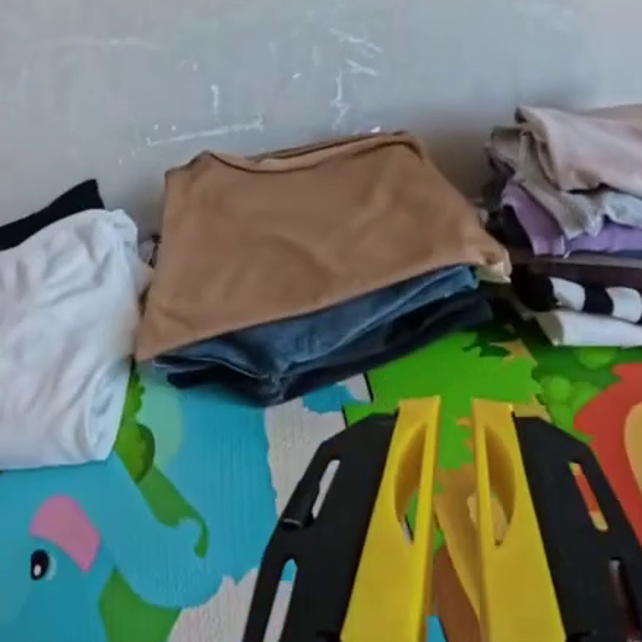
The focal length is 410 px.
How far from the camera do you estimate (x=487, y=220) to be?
16.64 inches

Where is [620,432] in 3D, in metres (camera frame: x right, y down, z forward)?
(0.276, 0.098, 0.303)

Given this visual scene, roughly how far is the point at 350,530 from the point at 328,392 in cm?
32.2

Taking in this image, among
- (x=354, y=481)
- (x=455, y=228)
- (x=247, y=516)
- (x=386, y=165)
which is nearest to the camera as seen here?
(x=354, y=481)

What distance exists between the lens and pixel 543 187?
0.38 meters

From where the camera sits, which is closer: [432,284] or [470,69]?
[432,284]

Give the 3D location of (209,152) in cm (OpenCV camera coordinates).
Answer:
(-15.5, -22.0, 53.9)

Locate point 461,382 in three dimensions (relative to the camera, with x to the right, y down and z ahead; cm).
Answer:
(13.5, 5.8, 38.2)

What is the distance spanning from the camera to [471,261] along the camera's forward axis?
1.175ft

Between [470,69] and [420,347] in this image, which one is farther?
[470,69]

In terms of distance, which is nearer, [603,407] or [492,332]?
[603,407]

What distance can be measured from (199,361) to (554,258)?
0.36 metres

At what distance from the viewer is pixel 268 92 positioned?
1.913ft

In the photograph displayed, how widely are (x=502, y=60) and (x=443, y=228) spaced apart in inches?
15.96

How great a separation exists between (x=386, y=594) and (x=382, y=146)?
548mm

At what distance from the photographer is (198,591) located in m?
0.27

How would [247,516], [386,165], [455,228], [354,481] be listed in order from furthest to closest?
[386,165] > [455,228] > [247,516] > [354,481]

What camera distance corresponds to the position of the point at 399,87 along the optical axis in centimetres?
58.9

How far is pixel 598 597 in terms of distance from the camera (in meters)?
0.05

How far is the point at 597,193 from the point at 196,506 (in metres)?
0.47

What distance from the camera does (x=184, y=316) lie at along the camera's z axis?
375mm

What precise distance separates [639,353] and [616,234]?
15.2cm

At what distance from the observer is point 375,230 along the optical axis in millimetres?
409
